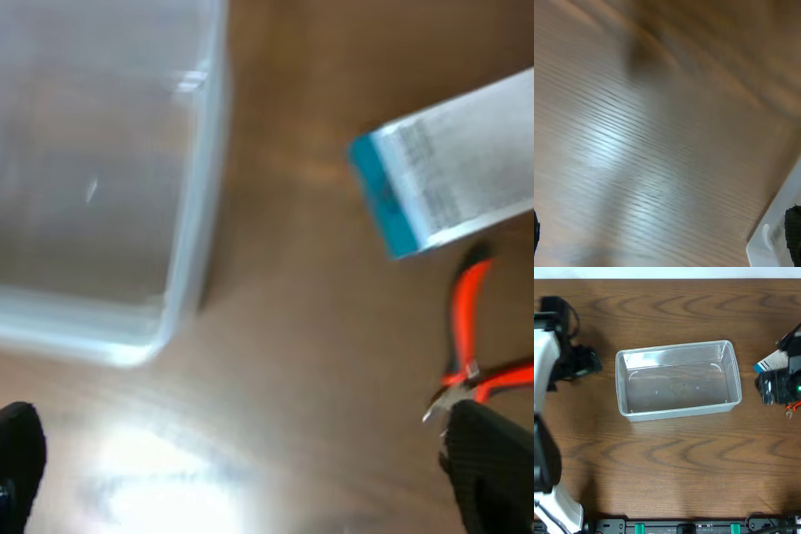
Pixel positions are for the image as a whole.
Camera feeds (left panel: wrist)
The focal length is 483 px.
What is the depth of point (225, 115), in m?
0.32
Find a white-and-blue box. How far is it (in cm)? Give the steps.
Location: (507, 141)
Endpoints: (480, 89), (527, 210)
Size in pixels = √((527 - 480)² + (210 - 89)²) = 130 px
Real size ≈ 7.3 cm
Depth = focal length · real size / size in pixels = 483 · 7.3 / 130 = 27.1 cm
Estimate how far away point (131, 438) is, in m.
0.31
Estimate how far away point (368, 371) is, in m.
0.29
